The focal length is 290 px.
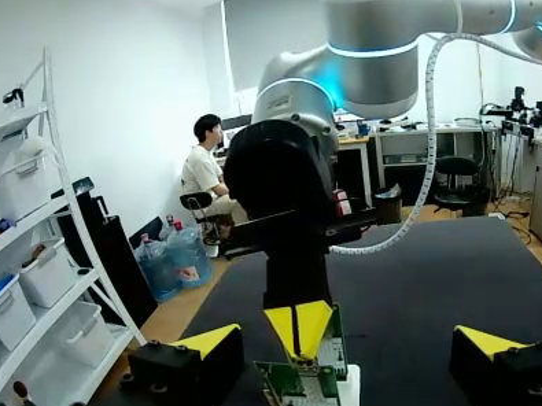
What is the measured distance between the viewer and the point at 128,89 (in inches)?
86.37

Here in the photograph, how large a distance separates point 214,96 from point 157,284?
7.459 feet

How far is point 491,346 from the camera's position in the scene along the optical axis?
6.6cm

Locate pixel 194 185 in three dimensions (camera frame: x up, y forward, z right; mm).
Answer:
(140, 2261, -621)

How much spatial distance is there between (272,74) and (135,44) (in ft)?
8.63

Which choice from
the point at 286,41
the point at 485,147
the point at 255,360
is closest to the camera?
the point at 255,360

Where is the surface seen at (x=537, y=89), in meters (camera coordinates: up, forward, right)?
(1.295, 1.859, 2.614)

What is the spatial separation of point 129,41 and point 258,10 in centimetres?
147.7

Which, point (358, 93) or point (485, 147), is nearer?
point (358, 93)

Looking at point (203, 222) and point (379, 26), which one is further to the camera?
point (203, 222)

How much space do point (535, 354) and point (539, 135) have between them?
7.303ft

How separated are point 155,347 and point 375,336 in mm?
382

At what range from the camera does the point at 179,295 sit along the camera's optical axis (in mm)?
2020

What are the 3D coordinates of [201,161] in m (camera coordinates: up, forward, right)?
(0.328, 2.228, -0.562)

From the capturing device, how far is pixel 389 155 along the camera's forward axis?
2.65 m

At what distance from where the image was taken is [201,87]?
3158 millimetres

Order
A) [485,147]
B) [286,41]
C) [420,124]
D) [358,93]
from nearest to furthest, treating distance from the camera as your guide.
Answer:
1. [358,93]
2. [485,147]
3. [420,124]
4. [286,41]

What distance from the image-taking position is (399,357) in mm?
320

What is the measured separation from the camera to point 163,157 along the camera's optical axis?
2.64 metres

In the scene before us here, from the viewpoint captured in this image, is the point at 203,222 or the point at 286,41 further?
the point at 286,41

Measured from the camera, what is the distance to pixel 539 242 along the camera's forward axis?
1.38 meters

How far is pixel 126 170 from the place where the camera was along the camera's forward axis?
7.304 feet

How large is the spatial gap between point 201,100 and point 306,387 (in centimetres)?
335.3
